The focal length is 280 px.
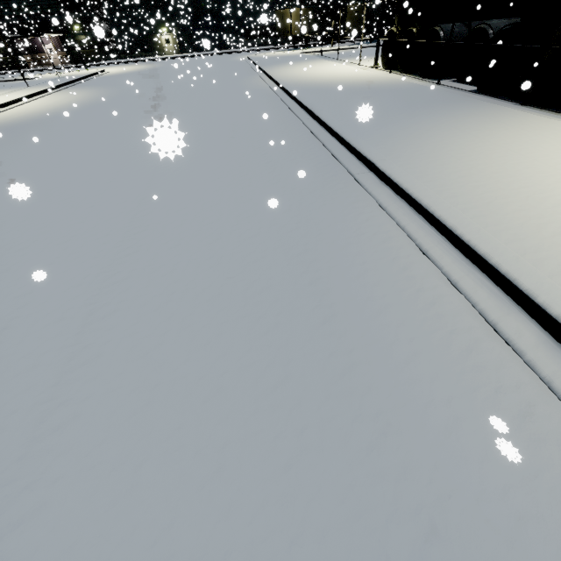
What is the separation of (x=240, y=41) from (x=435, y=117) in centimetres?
5064

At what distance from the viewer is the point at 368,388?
252 centimetres

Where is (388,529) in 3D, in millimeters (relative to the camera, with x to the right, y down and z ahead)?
(700, 1607, 1813)

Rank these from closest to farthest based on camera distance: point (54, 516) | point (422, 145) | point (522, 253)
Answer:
1. point (54, 516)
2. point (522, 253)
3. point (422, 145)

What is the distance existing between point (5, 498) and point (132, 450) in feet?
2.93

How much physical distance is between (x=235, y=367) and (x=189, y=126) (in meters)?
10.2

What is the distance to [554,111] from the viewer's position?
8.05 m

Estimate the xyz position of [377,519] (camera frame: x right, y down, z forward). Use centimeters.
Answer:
(64, 158, 186)

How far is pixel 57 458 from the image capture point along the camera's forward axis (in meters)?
2.26

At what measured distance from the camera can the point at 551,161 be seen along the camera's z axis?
5.24m

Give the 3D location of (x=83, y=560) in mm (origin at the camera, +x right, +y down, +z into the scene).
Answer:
(-1266, 1802, 1805)

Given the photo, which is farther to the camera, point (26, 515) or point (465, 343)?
point (465, 343)

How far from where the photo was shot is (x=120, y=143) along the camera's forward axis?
909 cm

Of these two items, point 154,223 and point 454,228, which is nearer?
point 454,228

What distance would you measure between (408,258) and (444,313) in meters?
0.99

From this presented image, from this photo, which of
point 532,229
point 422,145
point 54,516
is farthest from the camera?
point 422,145

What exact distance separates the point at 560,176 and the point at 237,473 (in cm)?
660

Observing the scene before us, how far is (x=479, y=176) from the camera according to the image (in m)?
4.98

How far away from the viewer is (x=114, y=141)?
9289mm

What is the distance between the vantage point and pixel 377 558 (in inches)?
68.1

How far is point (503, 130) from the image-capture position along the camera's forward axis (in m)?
6.78

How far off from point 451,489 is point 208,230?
14.1 feet

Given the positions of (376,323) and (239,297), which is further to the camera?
(239,297)
